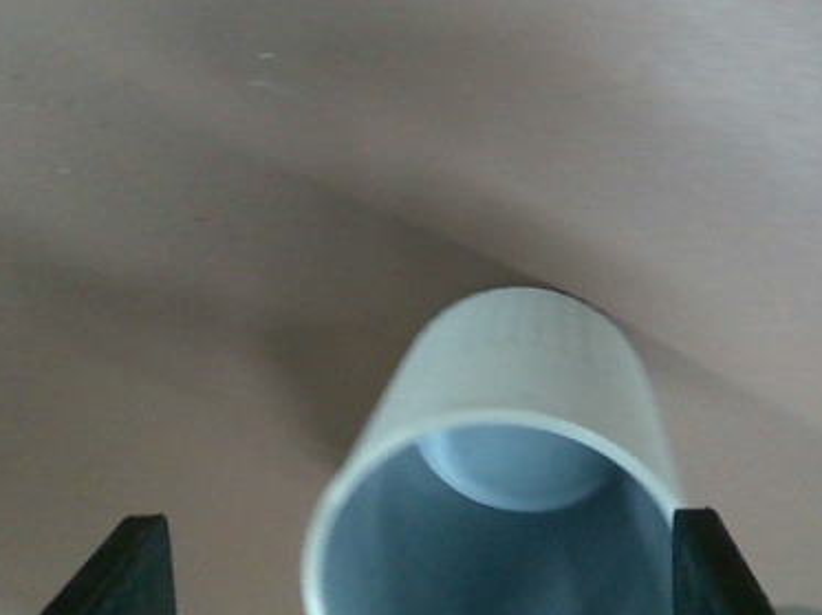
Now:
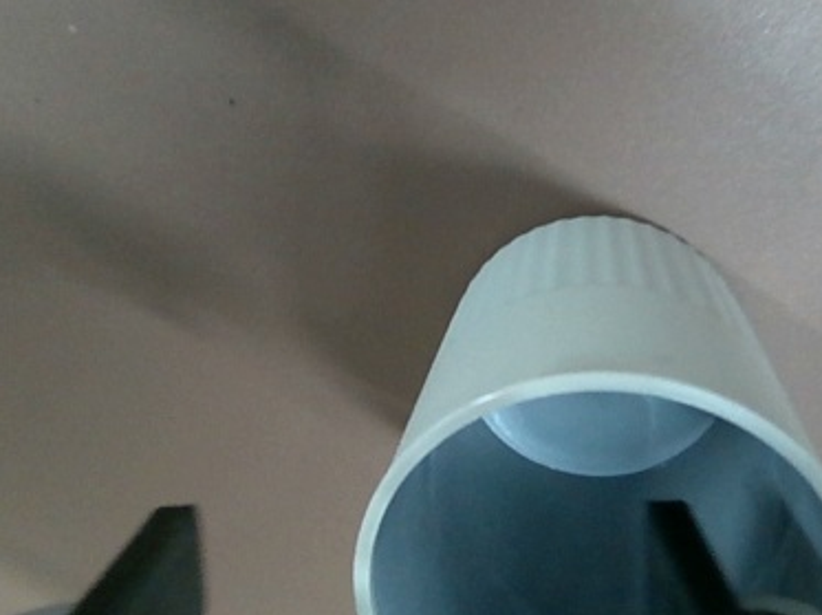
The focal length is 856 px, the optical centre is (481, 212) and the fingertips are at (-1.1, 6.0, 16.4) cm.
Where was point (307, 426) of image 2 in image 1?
[270, 476]
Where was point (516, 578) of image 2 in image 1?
[450, 595]
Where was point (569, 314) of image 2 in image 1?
[494, 362]
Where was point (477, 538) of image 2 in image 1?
[410, 557]
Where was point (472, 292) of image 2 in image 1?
[417, 341]
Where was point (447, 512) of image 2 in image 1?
[389, 529]
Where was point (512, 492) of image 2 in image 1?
[444, 519]
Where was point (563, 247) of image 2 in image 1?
[488, 313]
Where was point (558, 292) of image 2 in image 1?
[487, 345]
